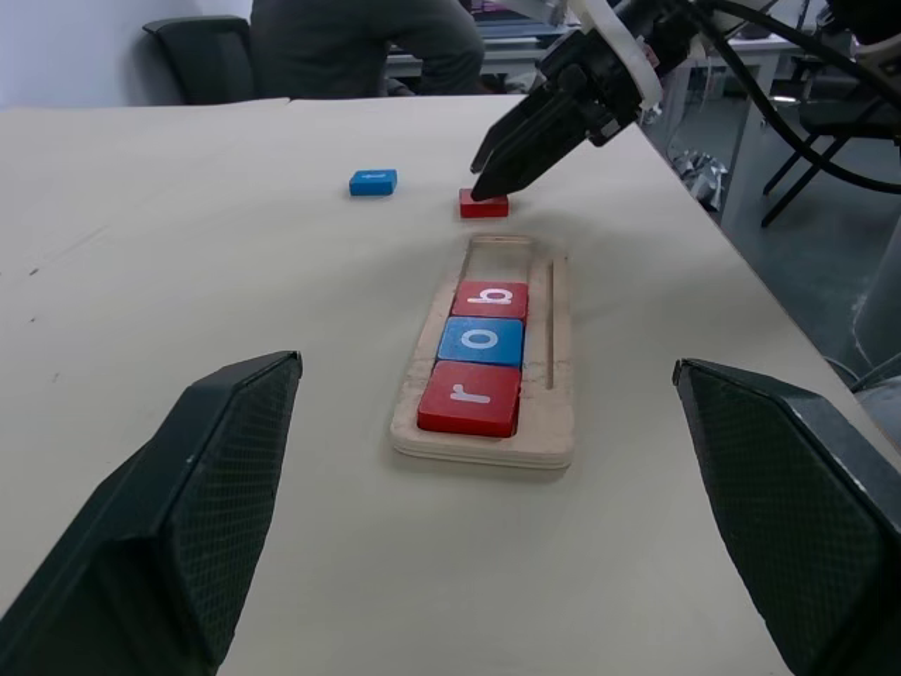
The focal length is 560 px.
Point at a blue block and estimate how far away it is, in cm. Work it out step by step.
Position in the image: (476, 341)
Edge pixels: (442, 338), (522, 344)
Apparent size = sqrt((522 - 442)^2 + (344 - 338)^2) = 80 px
Physical size ≈ 3.2 cm
Depth = focal length * physical size / apparent size = 560 * 3.2 / 80 = 22.4 cm
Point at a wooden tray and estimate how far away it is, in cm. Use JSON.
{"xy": [539, 444], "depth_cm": 17.7}
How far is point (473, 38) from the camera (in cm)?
100.7
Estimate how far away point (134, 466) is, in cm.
6.3
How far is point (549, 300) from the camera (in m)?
0.258
